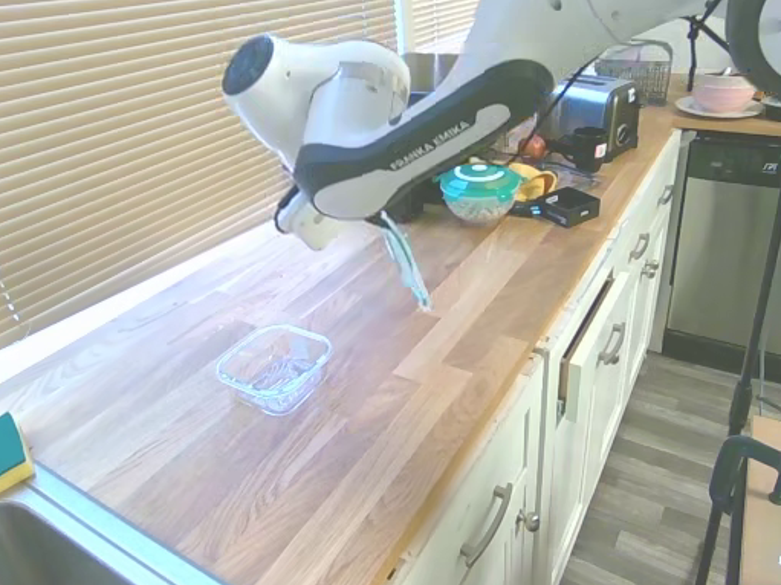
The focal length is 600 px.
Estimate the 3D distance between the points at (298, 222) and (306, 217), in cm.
1.1
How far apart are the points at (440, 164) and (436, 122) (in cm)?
5.0
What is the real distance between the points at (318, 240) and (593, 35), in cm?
43.4
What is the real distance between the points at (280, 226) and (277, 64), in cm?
21.9
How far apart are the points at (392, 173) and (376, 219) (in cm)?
31.2
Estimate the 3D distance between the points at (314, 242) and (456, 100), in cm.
35.1
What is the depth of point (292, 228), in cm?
71.7
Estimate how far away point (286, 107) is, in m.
0.587
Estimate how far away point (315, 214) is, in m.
0.734
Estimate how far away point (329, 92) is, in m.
0.562
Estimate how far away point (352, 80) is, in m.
0.560
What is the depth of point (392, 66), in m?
0.581
